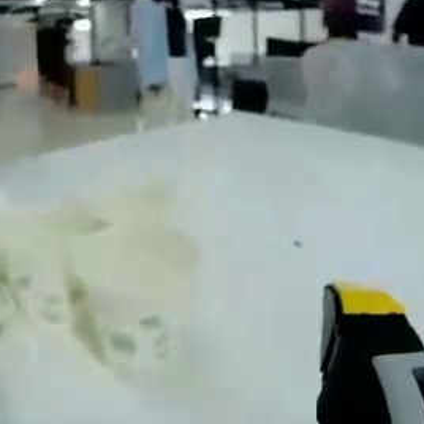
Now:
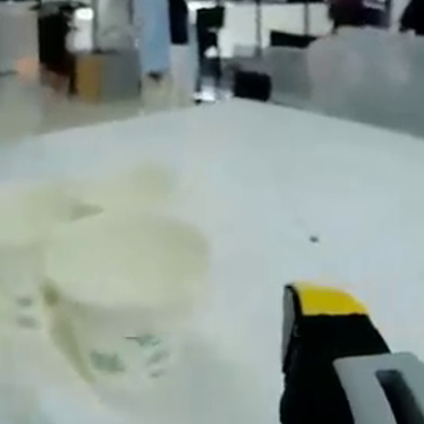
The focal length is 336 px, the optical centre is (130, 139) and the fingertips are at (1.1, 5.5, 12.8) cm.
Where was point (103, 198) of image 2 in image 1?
[111, 213]
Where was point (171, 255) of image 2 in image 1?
[171, 265]
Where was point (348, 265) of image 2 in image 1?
[345, 267]
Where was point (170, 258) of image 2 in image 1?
[169, 268]
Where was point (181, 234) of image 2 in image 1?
[181, 245]
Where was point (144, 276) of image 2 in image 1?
[149, 285]
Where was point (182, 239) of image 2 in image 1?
[182, 250]
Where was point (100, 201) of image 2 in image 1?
[108, 216]
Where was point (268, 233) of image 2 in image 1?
[262, 242]
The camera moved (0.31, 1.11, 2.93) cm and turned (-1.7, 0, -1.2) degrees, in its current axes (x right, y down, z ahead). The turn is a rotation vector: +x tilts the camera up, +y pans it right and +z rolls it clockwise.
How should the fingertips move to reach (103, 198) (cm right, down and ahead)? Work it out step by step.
In image 1: (111, 213)
Lens distortion: small
Without the rotation = (111, 213) rotated by (1.7, 0, 1.2) degrees = (110, 202)
Parallax in x = 110 - 103 = 7 px, too small to triangulate
Estimated depth: about 19.5 cm
Right of the camera = (x - centre x) * depth / focal length = (103 - 130) * 19.5 / 336 = -1.6 cm
Down from the camera = (y - centre y) * depth / focal length = (198 - 139) * 19.5 / 336 = 3.4 cm
From the fingertips = (right, down, depth) - fingertips = (-1.6, 3.4, 19.5) - (1.1, 5.5, 12.8) = (-2.7, -2.1, 6.7) cm
Between the fingers? no
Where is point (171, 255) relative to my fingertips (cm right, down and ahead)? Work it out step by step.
In image 1: (171, 265)
Lens distortion: small
Without the rotation = (171, 265) rotated by (1.7, 0, 1.2) degrees = (168, 255)
Parallax in x = 168 - 171 = -3 px, too small to triangulate
Estimated depth: about 13.7 cm
Right of the camera: about 1.8 cm
Down from the camera: about 5.0 cm
From the fingertips = (right, down, depth) - fingertips = (1.8, 5.0, 13.7) - (1.1, 5.5, 12.8) = (0.7, -0.5, 0.9) cm
Between the fingers? maybe
